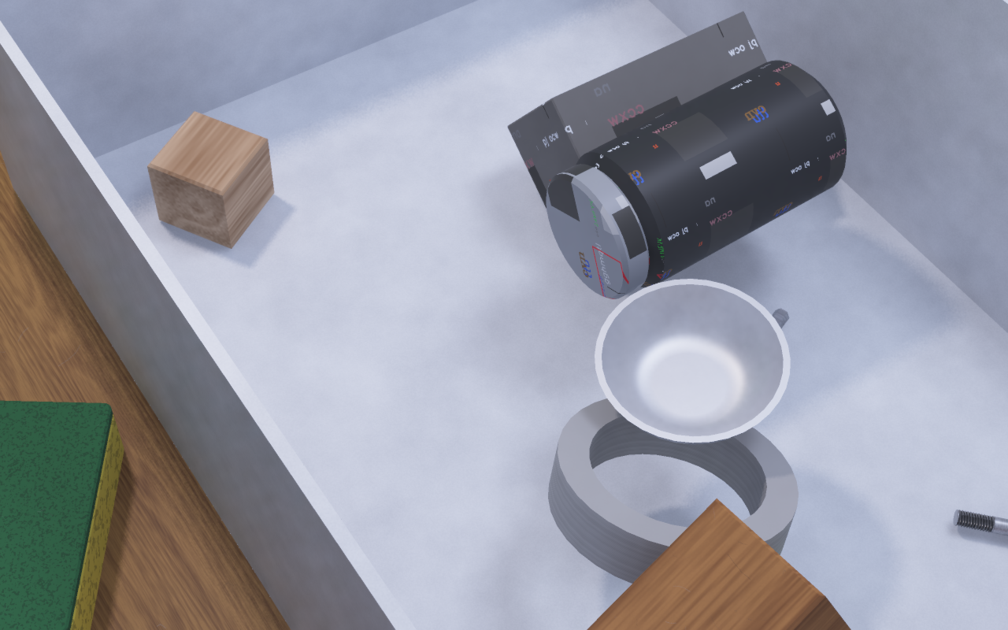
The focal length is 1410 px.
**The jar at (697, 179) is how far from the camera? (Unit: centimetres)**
roughly 64.4 centimetres

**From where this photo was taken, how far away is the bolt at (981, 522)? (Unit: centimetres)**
roughly 65.9 centimetres

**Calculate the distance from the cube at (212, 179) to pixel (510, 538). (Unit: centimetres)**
roughly 23.9 centimetres

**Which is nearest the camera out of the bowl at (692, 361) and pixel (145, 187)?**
the bowl at (692, 361)

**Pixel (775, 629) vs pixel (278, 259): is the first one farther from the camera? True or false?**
false

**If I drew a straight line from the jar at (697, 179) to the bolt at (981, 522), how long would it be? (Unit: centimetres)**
roughly 20.9 centimetres

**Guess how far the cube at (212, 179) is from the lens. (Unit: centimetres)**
roughly 72.0 centimetres

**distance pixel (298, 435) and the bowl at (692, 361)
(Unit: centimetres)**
roughly 19.4 centimetres

